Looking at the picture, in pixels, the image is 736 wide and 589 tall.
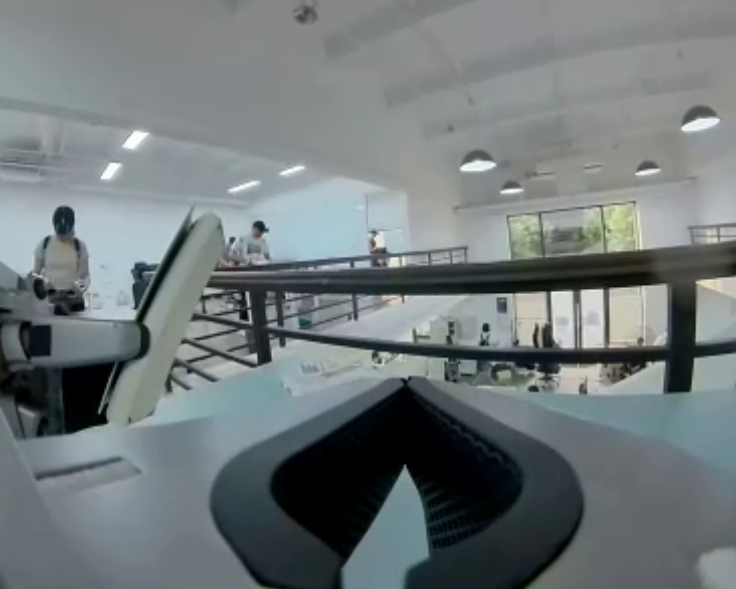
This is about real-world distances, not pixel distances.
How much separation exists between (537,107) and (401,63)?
7.657 feet

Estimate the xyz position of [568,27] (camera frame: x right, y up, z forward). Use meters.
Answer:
(2.220, 2.941, 2.126)

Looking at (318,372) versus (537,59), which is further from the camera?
(537,59)

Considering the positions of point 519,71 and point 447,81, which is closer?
point 519,71

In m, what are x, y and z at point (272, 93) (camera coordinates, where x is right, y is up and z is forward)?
(-1.204, 2.294, 3.059)

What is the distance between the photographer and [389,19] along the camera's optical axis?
240.2 centimetres

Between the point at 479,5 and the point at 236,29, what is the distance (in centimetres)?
259.6

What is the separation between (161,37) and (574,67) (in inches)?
190.81

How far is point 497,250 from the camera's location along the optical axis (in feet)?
19.078

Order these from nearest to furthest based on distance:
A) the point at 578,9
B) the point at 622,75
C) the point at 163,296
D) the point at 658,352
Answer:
1. the point at 163,296
2. the point at 658,352
3. the point at 578,9
4. the point at 622,75

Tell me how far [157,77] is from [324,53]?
188.8 centimetres

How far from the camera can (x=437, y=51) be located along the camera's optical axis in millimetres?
2876

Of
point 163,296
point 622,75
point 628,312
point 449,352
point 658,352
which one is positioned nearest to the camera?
point 163,296

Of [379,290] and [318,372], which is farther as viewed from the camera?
[379,290]

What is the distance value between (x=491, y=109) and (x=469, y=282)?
182.99 inches

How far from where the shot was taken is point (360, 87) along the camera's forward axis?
359.4 cm

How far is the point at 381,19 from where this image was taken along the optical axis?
240.6 centimetres

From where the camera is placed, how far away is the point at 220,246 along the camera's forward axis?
0.232 m

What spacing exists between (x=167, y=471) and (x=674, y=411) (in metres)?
0.655

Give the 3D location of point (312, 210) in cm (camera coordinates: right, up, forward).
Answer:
(-103.2, 150.8, 541.0)

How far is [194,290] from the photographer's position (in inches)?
8.56

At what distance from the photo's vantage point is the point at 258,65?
9.037 feet

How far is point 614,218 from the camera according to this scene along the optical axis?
4685mm
